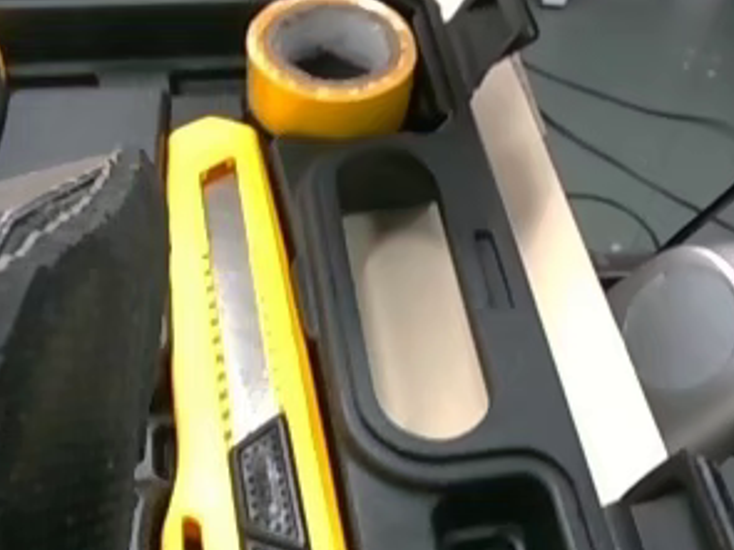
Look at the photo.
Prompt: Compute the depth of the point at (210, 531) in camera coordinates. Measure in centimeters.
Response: 20.8 cm

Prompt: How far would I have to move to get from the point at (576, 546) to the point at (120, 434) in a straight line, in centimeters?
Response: 14.4 cm

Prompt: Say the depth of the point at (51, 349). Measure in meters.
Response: 0.068 m

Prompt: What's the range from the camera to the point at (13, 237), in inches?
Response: 2.8 in

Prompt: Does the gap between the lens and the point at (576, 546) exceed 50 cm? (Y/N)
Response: N

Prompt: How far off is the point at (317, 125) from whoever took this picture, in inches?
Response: 10.7 in

